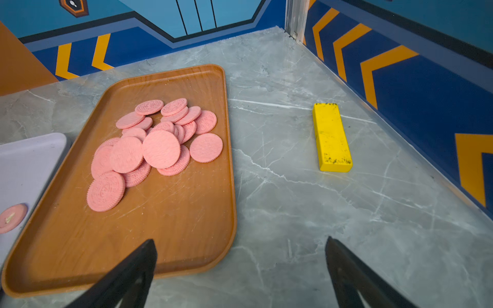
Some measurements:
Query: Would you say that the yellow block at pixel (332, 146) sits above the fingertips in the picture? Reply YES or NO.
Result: YES
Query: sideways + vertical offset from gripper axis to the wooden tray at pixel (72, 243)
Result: left by 174 millimeters / down by 72 millimeters
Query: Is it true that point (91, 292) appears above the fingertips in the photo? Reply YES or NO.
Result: NO
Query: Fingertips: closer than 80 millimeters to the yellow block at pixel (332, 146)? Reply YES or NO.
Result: NO
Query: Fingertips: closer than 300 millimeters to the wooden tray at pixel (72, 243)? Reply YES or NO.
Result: YES
